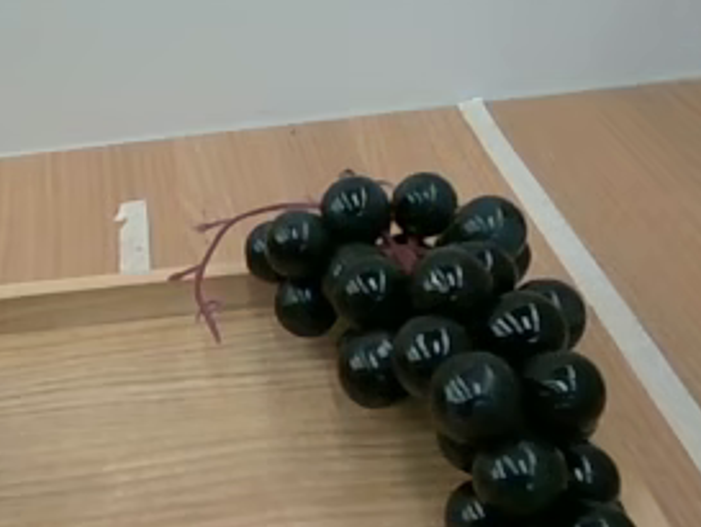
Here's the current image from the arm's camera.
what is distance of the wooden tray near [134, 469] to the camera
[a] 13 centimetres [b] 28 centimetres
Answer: [b] 28 centimetres
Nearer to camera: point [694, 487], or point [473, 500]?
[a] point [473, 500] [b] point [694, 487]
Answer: [a] point [473, 500]
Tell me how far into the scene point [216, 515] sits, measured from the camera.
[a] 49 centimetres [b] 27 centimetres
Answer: [b] 27 centimetres
